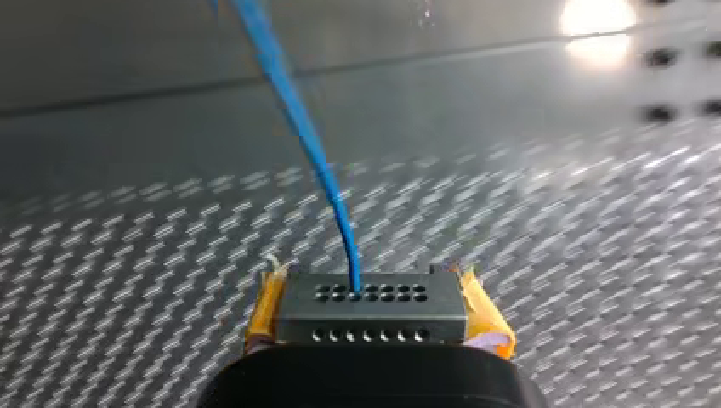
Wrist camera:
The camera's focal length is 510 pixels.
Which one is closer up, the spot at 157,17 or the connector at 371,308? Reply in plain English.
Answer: The connector at 371,308 is closest.
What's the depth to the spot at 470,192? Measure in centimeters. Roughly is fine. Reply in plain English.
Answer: Somewhere near 29 cm.
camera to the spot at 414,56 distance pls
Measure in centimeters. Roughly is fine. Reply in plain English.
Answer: 27 cm from the camera.
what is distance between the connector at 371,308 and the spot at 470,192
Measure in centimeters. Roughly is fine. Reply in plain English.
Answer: Estimated: 19 cm.
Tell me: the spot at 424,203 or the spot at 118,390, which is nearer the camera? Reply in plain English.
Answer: The spot at 424,203.
